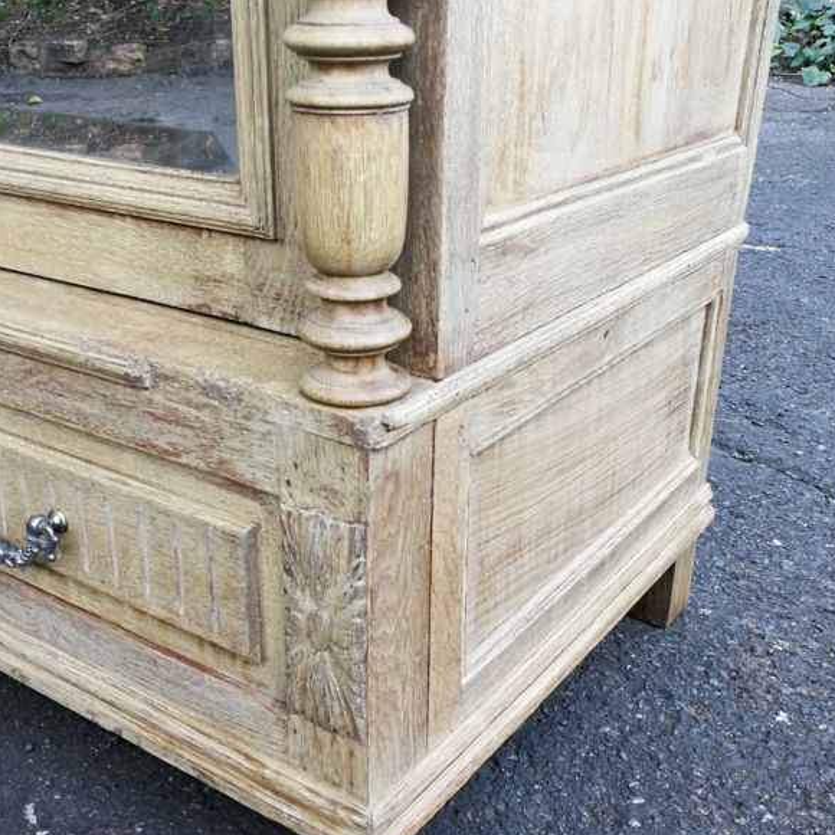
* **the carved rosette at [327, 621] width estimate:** 0.06 m
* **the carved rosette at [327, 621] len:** 0.15 m
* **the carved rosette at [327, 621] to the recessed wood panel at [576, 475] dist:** 0.30 m
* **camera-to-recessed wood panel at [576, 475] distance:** 1.40 m
